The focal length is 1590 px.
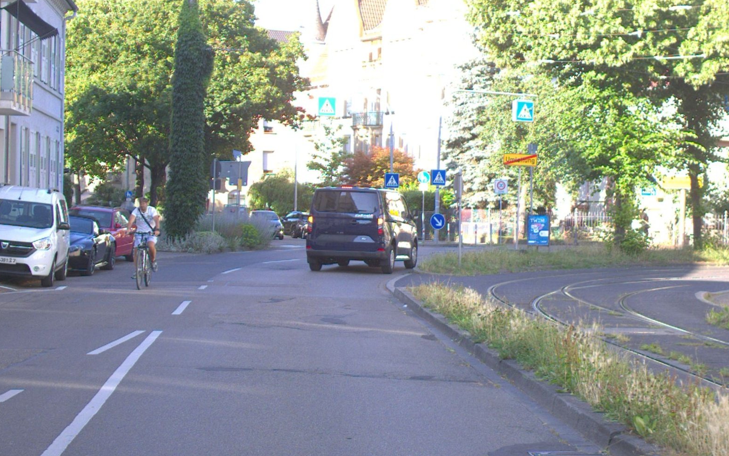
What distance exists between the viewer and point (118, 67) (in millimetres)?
73210

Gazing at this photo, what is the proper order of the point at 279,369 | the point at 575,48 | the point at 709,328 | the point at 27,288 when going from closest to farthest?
the point at 279,369 → the point at 709,328 → the point at 27,288 → the point at 575,48

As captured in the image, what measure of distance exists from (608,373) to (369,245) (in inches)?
921

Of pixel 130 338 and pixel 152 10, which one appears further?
pixel 152 10

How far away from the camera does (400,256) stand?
36.6 m

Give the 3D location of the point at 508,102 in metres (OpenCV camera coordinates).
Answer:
(6.65, -5.76, 73.57)

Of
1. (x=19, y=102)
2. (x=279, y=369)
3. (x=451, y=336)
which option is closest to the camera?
(x=279, y=369)

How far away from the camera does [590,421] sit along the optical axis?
11.4 metres

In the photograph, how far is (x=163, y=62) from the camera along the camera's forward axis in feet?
230

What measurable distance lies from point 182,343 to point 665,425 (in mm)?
8630

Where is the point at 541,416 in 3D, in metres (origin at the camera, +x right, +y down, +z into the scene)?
(1.39, 1.47, 12.50)

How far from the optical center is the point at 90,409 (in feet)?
39.8

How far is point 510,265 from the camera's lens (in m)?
40.8

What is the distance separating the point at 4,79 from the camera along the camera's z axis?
3513 cm

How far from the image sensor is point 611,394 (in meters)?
11.5

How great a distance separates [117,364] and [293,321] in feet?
21.1

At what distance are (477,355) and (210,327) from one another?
4.02 meters

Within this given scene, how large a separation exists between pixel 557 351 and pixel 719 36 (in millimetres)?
33693

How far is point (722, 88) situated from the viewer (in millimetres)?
52003

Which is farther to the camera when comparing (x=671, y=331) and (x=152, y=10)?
(x=152, y=10)

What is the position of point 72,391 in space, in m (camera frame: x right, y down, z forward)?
(-2.42, 1.35, 13.24)

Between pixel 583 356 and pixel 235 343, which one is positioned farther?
pixel 235 343

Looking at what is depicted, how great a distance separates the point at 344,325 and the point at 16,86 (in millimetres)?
19478
